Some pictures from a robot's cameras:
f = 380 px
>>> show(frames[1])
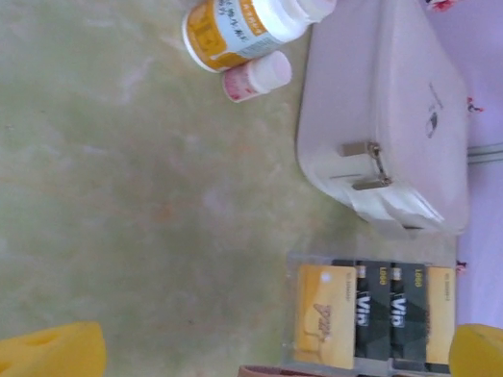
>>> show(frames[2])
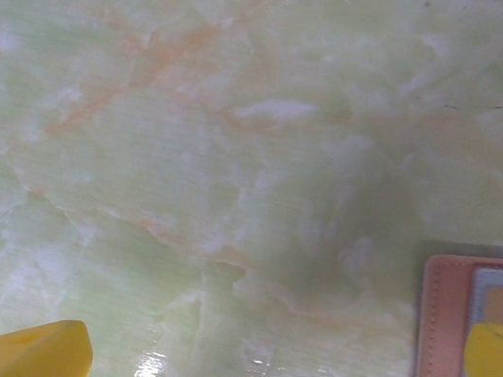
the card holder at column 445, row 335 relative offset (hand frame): 6.3 centimeters right, 3.9 centimeters down, 2.9 centimeters forward
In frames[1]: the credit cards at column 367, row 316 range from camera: 33.6 centimeters
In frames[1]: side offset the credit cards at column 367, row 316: 8.1 centimeters right
